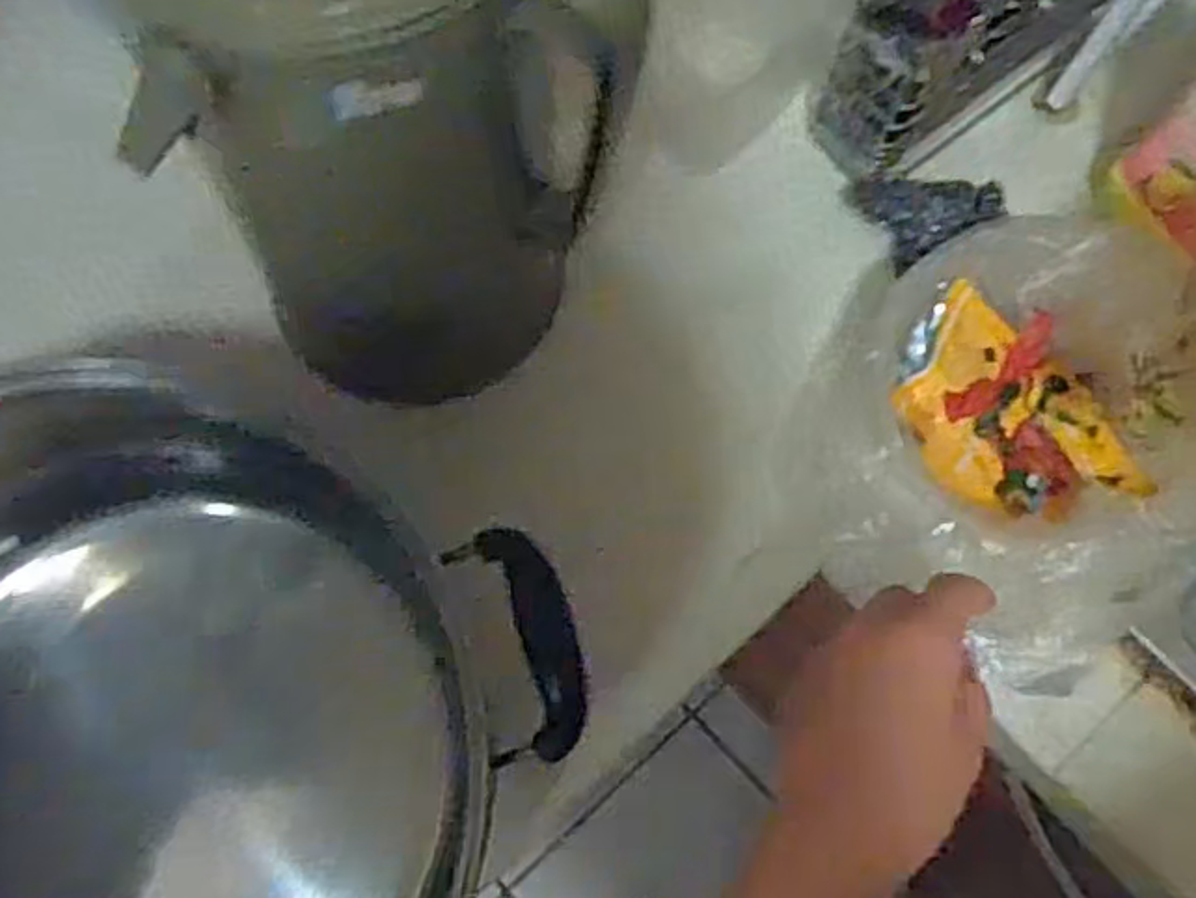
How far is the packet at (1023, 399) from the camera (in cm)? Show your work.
Edges: (934, 302), (1067, 512)
Real span ≈ 12.9 cm
Apparent span = √((1067 − 934)² + (512 − 302)²) = 249 px
Focal length ≈ 1090 px
Distance from the camera = focal length × real span ÷ apparent span = 1090 × 12.9 ÷ 249 = 56.5 cm
